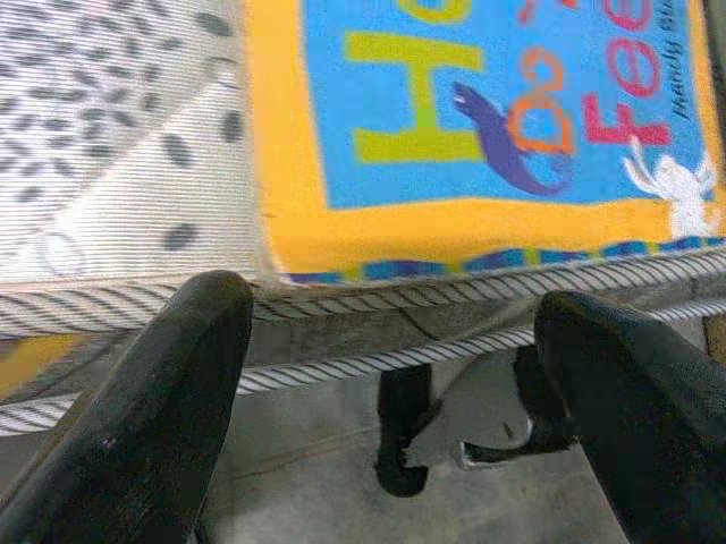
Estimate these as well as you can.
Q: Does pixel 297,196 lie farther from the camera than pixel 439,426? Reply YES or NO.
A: NO
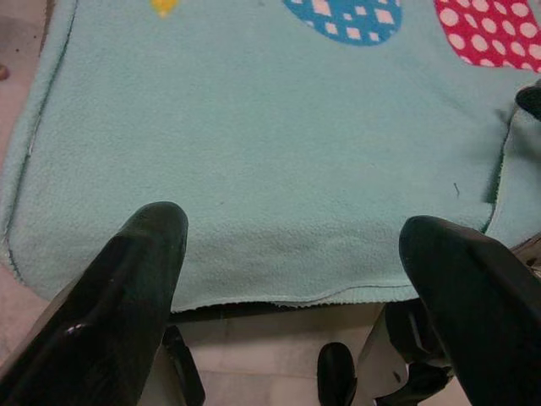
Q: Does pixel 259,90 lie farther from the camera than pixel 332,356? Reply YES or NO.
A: NO
